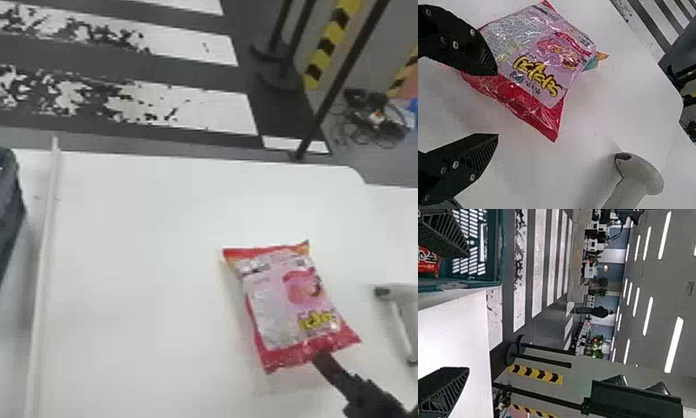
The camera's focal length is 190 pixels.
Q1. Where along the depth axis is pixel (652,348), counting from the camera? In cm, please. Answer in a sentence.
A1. It's 543 cm away.

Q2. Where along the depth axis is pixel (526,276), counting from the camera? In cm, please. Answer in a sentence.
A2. It's 291 cm away.

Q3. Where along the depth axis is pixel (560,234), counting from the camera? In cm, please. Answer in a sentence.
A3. It's 460 cm away.

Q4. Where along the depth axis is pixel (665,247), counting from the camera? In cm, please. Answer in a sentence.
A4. It's 550 cm away.

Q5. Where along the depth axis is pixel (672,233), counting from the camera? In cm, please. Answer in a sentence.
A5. It's 512 cm away.

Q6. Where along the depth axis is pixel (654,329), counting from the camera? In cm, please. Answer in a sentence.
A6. It's 545 cm away.

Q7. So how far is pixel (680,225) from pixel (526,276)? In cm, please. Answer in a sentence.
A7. The distance is about 406 cm.

